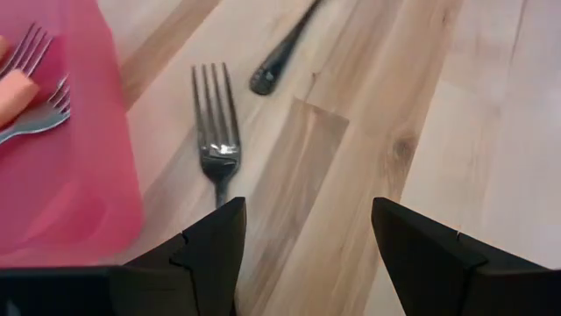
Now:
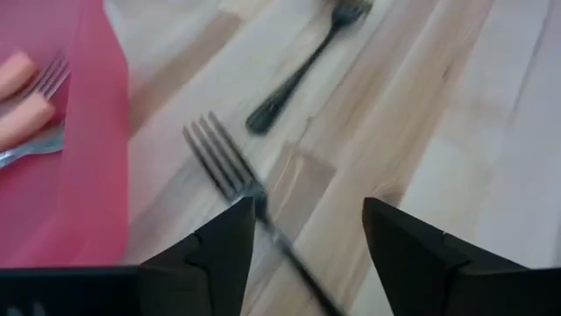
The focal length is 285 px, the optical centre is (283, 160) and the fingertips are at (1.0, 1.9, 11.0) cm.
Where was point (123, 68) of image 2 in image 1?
[109, 41]
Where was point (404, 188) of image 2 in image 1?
[418, 132]
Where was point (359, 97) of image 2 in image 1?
[362, 49]
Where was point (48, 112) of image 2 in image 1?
[32, 89]
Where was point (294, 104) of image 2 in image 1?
[296, 60]
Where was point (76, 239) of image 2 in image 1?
[96, 209]
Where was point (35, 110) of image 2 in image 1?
[16, 88]
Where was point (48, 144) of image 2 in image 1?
[38, 123]
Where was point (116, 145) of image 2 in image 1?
[112, 118]
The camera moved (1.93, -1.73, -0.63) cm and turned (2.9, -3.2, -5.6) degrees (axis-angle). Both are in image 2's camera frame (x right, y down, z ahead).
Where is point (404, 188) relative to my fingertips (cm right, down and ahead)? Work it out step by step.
In image 1: (418, 132)
Lens distortion: small
Corrected for the turn = (418, 132) rotated by (-2.9, 3.2, 5.6) degrees = (439, 160)
Disparity in x = 439 - 404 = 35 px
Pixels from centre = 439 - 283 = 156 px
Depth = (focal length × move right - pixels from centre × move ahead) / disparity = (285 × 1.93 - 156 × (-0.63)) / 35 = (550.05 - (-98.28)) / 35 = 648.33 / 35 = 18.5 cm
Right of the camera = (x - centre x) × depth / focal length = (404 - 283) × 18.5 / 285 = 7.9 cm
Down from the camera = (y - centre y) × depth / focal length = (188 - 160) × 18.5 / 285 = 1.8 cm
From the fingertips = (right, down, depth) - fingertips = (7.9, 1.8, 18.5) - (1.0, 1.9, 11.0) = (6.9, -0.1, 7.5) cm
Between the fingers? no
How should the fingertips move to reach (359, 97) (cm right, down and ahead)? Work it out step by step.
In image 1: (362, 49)
Lens distortion: small
Corrected for the turn = (362, 49) rotated by (-2.9, 3.2, 5.6) degrees = (388, 72)
Disparity in x = 388 - 359 = 29 px
Pixels from centre = 388 - 283 = 105 px
Depth = (focal length × move right - pixels from centre × move ahead) / disparity = (285 × 1.93 - 105 × (-0.63)) / 29 = (550.05 - (-66.15)) / 29 = 616.2 / 29 = 21.2 cm
Right of the camera = (x - centre x) × depth / focal length = (359 - 283) × 21.2 / 285 = 5.7 cm
Down from the camera = (y - centre y) × depth / focal length = (97 - 160) × 21.2 / 285 = -4.7 cm
From the fingertips = (right, down, depth) - fingertips = (5.7, -4.7, 21.2) - (1.0, 1.9, 11.0) = (4.7, -6.6, 10.2) cm
Between the fingers? no
